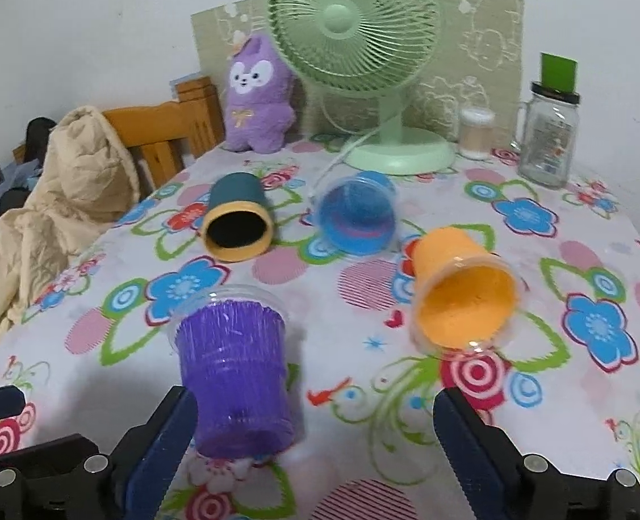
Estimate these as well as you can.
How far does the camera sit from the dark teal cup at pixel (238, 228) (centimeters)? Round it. Approximately 37 centimeters
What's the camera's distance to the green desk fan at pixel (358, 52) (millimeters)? Approximately 342 millimeters
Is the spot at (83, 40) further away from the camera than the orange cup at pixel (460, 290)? Yes
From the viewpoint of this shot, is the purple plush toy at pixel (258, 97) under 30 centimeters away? No
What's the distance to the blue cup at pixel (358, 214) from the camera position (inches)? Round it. Approximately 13 inches
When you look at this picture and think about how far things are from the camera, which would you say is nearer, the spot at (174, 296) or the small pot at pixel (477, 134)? The spot at (174, 296)
